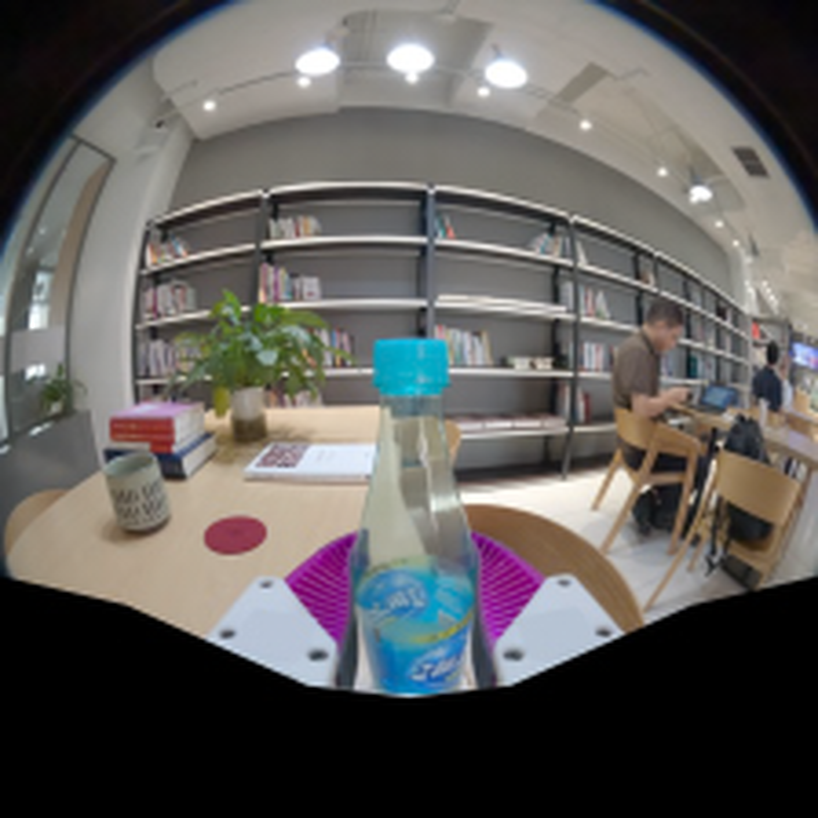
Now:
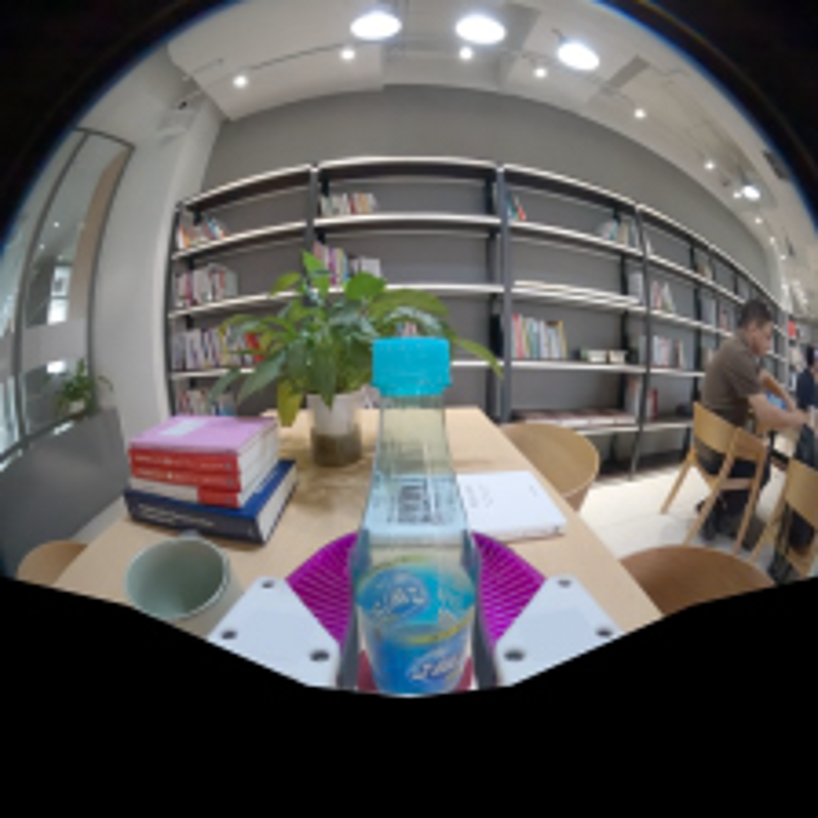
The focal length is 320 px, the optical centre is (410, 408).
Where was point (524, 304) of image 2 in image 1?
[448, 316]
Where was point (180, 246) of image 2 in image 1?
[148, 263]
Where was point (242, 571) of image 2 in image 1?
[170, 490]
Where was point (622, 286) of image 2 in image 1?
[554, 296]
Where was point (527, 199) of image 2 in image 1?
[459, 217]
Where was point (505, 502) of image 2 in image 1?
[342, 459]
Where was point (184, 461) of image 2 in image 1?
[143, 426]
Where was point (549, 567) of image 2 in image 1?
[350, 497]
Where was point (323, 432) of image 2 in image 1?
[238, 417]
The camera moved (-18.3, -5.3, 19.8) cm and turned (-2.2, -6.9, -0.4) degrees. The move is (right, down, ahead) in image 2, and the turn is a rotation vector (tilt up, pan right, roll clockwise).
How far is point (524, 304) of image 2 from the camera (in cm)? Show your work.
In image 1: (448, 316)
Lens distortion: too large to triangulate
Depth ≈ 190.9 cm
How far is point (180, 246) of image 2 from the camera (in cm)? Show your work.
In image 1: (148, 263)
Lens distortion: too large to triangulate
Depth ≈ 153.9 cm
